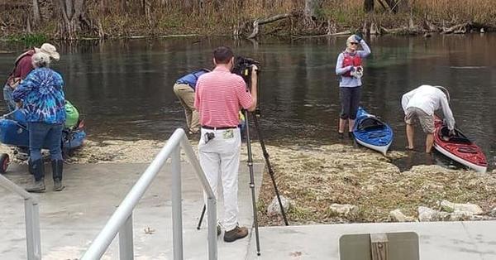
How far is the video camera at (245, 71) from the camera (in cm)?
629.7
